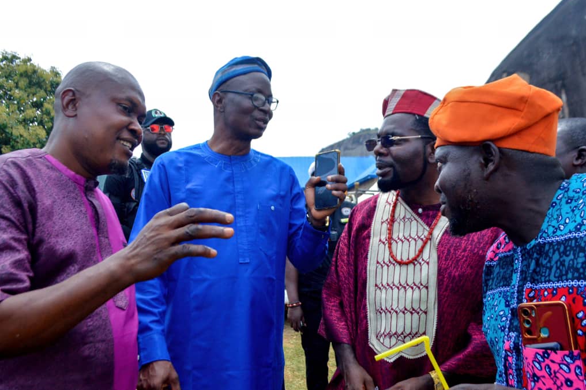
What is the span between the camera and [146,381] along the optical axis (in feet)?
6.81

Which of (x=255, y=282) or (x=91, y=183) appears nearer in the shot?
(x=91, y=183)

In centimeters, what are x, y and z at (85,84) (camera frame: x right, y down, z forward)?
(-85, -46, 188)

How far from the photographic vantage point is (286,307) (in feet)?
28.7

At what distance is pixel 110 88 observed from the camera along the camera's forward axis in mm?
1903

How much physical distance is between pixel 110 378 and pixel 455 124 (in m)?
1.59

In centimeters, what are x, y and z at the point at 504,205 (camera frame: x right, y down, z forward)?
(75, 4, 162)

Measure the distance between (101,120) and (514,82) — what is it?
159 cm

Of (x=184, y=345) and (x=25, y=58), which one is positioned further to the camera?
(x=25, y=58)

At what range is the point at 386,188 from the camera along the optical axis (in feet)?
8.39

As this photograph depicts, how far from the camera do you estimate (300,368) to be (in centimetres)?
630

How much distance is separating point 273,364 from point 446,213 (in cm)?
129

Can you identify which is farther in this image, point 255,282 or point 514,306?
point 255,282

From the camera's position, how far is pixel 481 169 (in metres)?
1.65

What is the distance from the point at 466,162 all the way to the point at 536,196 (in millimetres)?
256

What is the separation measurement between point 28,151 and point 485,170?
1.70 m

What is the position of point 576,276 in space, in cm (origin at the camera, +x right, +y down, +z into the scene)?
(85, 24, 136)

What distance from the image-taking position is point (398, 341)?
228cm

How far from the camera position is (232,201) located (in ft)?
8.41

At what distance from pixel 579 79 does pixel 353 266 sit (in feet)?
16.5

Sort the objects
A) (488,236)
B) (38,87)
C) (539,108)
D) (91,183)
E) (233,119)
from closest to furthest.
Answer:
(539,108) → (91,183) → (488,236) → (233,119) → (38,87)

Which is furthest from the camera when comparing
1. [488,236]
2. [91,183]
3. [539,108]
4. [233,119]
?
[233,119]

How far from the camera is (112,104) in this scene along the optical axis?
74.5 inches
